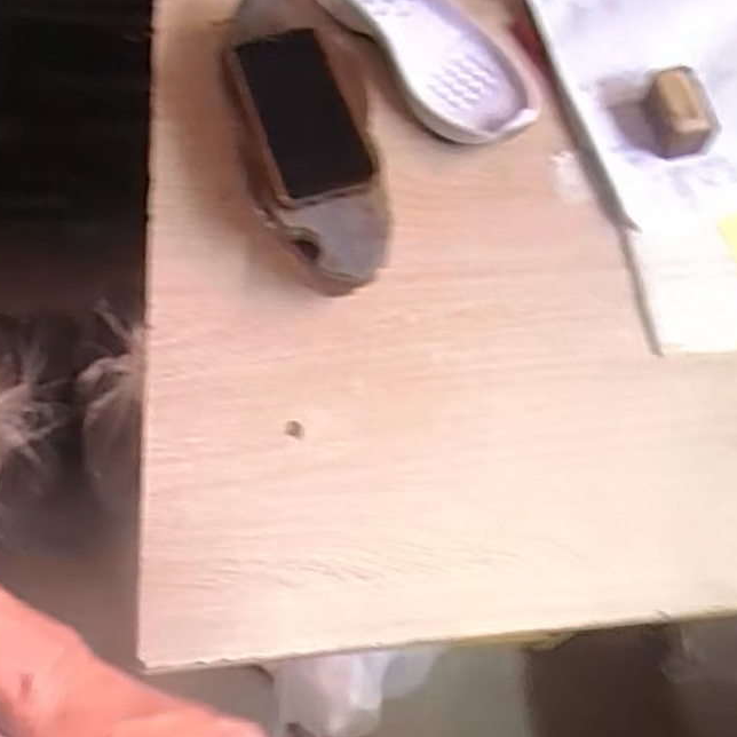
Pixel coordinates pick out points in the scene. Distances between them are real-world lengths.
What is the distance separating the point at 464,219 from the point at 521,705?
33.19 inches

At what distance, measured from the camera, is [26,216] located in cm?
130.0

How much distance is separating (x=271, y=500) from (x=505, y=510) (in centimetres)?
15.8

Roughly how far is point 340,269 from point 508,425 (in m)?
0.16

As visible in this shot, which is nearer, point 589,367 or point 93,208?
point 589,367

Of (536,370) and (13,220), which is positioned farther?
(13,220)

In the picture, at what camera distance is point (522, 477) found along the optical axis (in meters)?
0.57

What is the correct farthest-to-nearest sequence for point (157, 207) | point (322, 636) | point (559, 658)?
point (559, 658), point (157, 207), point (322, 636)

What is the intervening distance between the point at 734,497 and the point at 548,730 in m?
0.80

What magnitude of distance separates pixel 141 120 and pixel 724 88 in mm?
687

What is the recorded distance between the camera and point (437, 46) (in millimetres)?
720

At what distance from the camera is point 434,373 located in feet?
2.00

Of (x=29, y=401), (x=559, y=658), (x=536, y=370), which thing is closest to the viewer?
(x=536, y=370)

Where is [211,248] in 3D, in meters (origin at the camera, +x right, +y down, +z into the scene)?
(-0.123, -0.094, 0.651)

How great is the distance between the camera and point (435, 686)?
3.951 feet

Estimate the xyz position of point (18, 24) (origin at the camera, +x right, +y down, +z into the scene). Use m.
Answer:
(-0.418, -0.412, 0.993)

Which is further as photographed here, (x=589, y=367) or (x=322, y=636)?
(x=589, y=367)

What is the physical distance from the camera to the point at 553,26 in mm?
756

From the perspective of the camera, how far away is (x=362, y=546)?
1.822ft

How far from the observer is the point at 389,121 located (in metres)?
0.70

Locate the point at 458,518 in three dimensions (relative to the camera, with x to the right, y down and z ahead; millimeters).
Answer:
(61, 102, 562)

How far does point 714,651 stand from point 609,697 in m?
0.17

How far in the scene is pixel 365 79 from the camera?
2.302 ft
